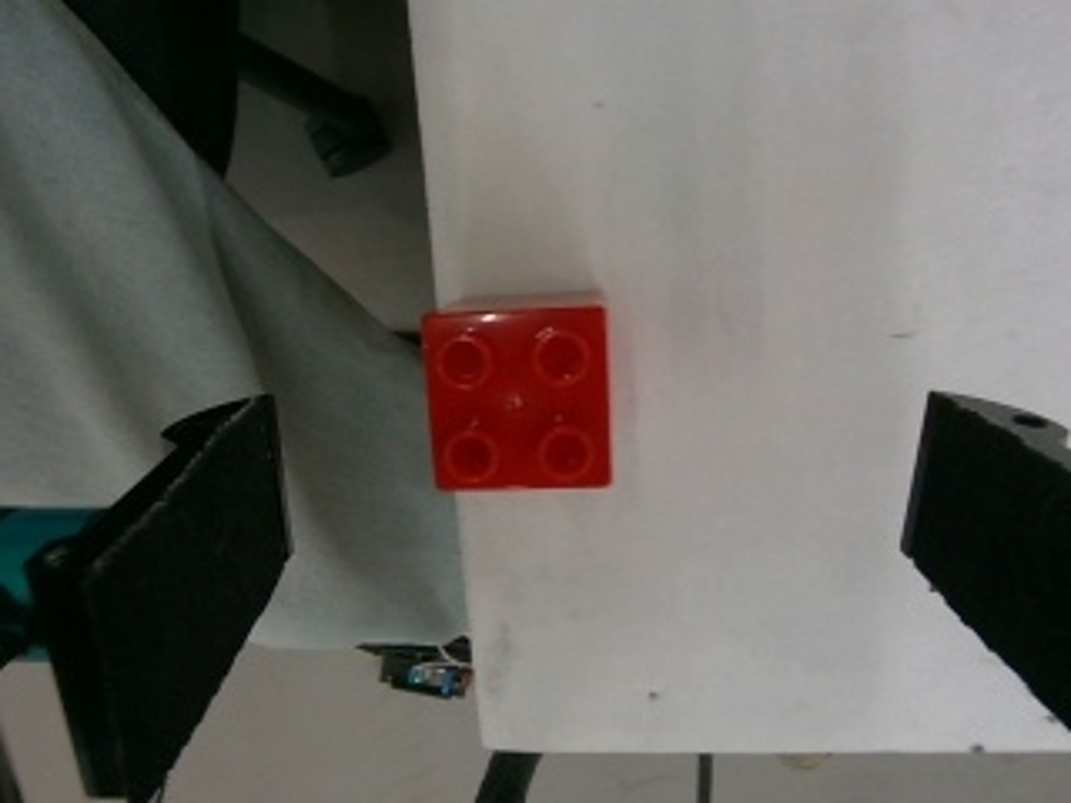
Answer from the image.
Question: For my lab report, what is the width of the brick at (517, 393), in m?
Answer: 0.031 m

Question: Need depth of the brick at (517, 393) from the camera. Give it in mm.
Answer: 125 mm

